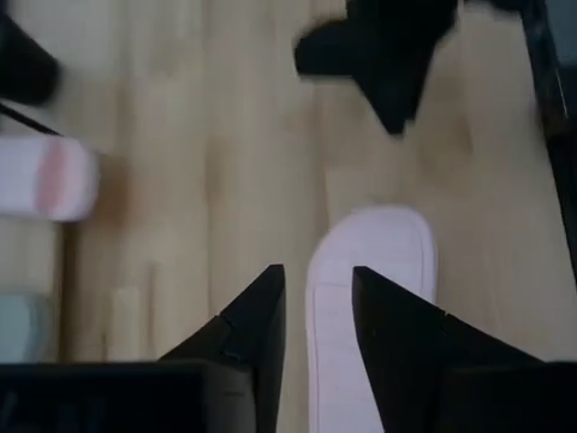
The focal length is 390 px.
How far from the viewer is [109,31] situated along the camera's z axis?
53.9 centimetres

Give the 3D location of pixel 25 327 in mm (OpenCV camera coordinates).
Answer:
(-279, 118, 404)

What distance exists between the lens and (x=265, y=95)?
439 mm

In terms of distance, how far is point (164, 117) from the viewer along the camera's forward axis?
479mm

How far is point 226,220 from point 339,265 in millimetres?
155

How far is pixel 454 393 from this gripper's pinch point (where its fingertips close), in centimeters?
5.7

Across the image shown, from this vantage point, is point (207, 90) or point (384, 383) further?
point (207, 90)

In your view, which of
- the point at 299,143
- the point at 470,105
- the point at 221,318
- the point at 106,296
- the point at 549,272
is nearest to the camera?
the point at 221,318

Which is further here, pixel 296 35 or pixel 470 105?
pixel 296 35

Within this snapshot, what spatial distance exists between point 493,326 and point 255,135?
0.976 ft

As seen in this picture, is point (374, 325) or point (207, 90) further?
point (207, 90)

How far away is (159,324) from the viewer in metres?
0.428

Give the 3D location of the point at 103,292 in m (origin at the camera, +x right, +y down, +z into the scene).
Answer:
(-0.221, 0.091, 0.460)

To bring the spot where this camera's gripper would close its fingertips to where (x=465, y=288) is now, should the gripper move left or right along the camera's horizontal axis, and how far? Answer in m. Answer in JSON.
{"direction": "right", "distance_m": 0.145}

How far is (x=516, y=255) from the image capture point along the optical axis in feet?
1.087

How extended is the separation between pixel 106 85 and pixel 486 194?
1.583 feet

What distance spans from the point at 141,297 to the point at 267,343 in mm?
415

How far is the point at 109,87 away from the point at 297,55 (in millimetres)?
388

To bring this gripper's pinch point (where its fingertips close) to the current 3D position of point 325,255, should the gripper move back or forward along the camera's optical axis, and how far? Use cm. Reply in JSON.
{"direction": "forward", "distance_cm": 21.8}

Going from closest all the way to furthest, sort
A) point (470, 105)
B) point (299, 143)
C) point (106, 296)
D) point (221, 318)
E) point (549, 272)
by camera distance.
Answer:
point (221, 318) → point (549, 272) → point (470, 105) → point (299, 143) → point (106, 296)

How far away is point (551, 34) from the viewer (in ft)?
1.159

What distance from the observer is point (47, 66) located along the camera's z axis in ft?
1.809

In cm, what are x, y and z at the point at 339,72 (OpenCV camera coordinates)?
(2.9, -8.2, 22.3)

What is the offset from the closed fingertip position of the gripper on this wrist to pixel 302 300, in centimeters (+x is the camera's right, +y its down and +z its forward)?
(0.5, 6.2, 27.3)

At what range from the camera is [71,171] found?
1.377 ft

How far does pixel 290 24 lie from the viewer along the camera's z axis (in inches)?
17.54

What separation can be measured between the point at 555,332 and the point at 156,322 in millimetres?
381
